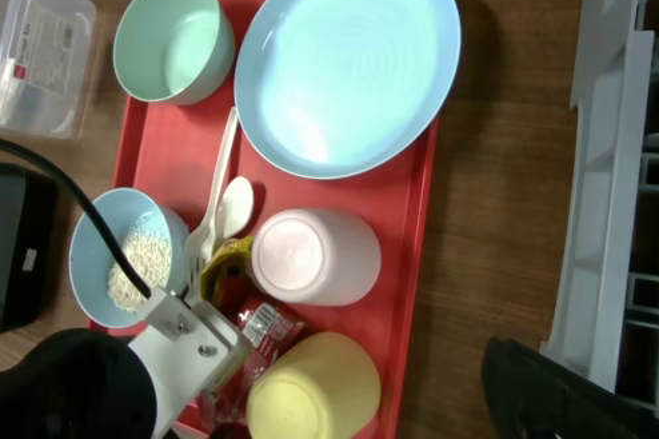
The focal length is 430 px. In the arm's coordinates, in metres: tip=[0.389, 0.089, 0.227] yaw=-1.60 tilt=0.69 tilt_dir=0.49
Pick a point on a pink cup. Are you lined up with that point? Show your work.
Pink cup: pixel (315, 255)
Spot straight below the gripper: (415, 295)
Error right in the picture ≈ -0.048 m
Error up in the picture ≈ 0.026 m
Picture right, in the arm's axes = (cos(yaw), sin(yaw)) = (cos(-1.60), sin(-1.60)) = (-0.029, -1.000)
Picture up, in the arm's axes = (-sin(yaw), cos(yaw)) = (1.000, -0.029)
Move = error right × picture right + error up × picture up = -0.048 × (-0.029, -1.000) + 0.026 × (1.000, -0.029) = (0.027, 0.047) m
New position = tip + move = (0.389, 0.089) + (0.027, 0.047) = (0.416, 0.136) m
Distance to move = √(0.027² + 0.047²) = 0.054 m
Lined up (within 0.02 m)? 0.054 ≥ 0.02, so no
